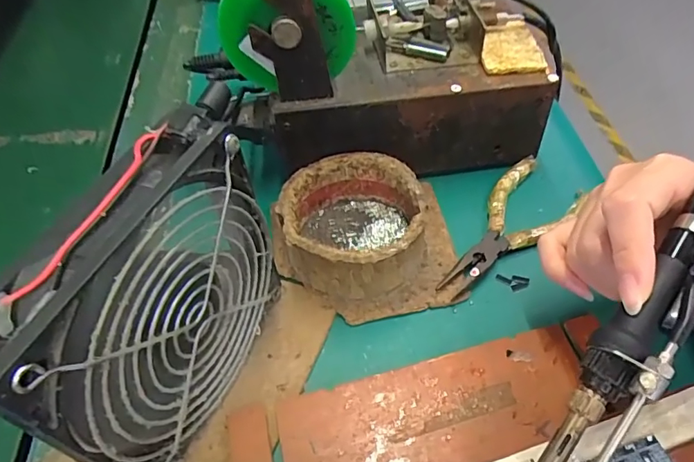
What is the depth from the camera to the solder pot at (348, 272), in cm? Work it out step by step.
Opposite edges: (271, 238), (451, 238)
True size parallel to the image plane ≈ 10.6 cm
Apparent size = 451 − 271 = 180 px
Focal length ≈ 490 px
Distance from the camera = focal length × true size / apparent size = 490 × 10.6 / 180 = 28.9 cm
